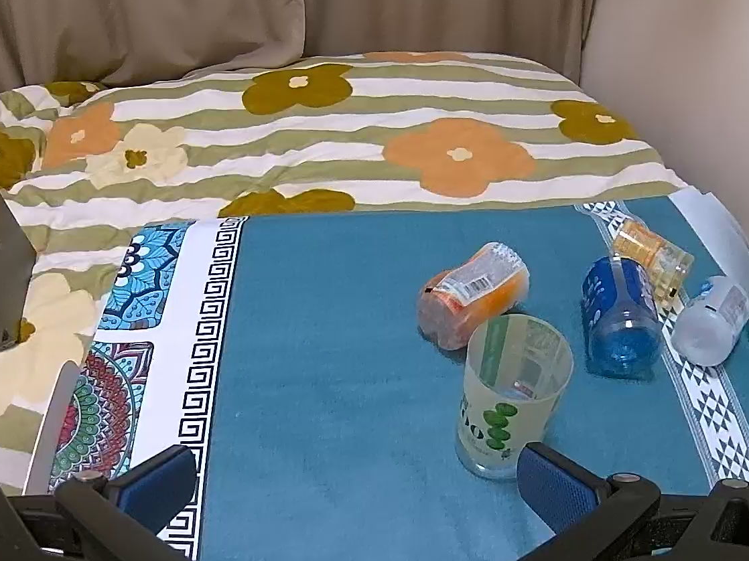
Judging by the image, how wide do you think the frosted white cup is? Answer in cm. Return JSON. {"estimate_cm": 5.5}
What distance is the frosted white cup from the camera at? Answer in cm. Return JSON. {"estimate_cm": 31.5}
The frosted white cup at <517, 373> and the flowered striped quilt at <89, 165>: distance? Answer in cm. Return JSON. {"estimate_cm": 107.6}
